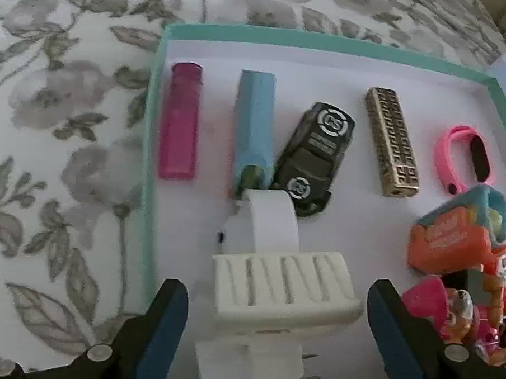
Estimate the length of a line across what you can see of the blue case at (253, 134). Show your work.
Actual span ~ 1.9 cm
Edge pixels: (234, 134), (273, 135)
Apparent span = sqrt((273 - 234)**2 + (135 - 134)**2) = 39 px
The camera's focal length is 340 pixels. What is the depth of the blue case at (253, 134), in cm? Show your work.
Distance = focal length * actual span / apparent span = 340 * 1.9 / 39 = 16.6 cm
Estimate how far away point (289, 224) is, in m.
0.144
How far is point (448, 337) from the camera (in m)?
0.137
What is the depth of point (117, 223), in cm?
17.4
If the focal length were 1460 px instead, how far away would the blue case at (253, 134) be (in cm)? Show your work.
Distance = focal length * actual span / apparent span = 1460 * 1.9 / 39 = 71.1 cm
